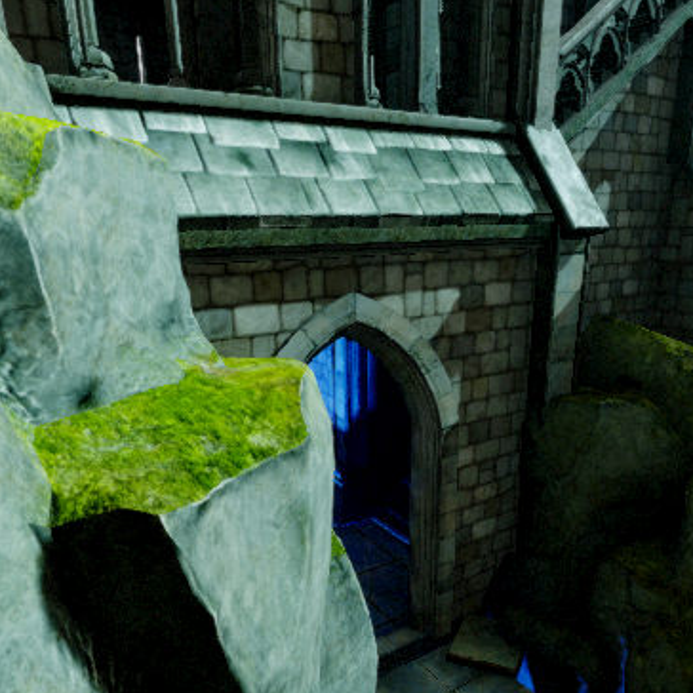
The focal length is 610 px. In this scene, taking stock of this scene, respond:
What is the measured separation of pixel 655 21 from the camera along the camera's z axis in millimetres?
11429

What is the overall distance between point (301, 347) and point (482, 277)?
2906 millimetres

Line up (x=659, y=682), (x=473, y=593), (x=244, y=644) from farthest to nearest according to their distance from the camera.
(x=473, y=593) → (x=659, y=682) → (x=244, y=644)

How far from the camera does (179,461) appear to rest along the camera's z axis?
2.12 m

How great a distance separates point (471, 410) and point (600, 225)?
3.08 meters

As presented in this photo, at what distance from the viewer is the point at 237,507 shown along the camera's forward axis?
2173 millimetres

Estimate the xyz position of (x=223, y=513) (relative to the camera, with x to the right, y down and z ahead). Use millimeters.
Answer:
(-429, 590, 2086)

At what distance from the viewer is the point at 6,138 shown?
2177mm

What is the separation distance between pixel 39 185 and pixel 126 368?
73cm

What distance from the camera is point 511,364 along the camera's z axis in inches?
353

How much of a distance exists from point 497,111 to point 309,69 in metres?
3.02

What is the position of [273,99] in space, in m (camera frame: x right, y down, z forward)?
(-0.78, -2.61, 7.00)

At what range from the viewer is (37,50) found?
236 inches

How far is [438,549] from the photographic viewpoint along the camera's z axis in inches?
340

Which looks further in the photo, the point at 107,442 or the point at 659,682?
the point at 659,682

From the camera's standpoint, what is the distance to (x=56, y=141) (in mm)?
2296

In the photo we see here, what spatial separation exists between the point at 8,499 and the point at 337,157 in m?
6.17

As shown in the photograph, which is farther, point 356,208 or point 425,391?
point 425,391

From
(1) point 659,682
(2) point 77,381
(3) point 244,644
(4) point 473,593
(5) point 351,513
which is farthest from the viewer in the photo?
(5) point 351,513

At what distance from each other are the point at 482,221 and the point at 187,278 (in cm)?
381

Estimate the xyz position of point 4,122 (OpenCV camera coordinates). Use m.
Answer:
(-1.15, -0.73, 2.20)

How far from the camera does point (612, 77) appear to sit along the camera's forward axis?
11.1 metres
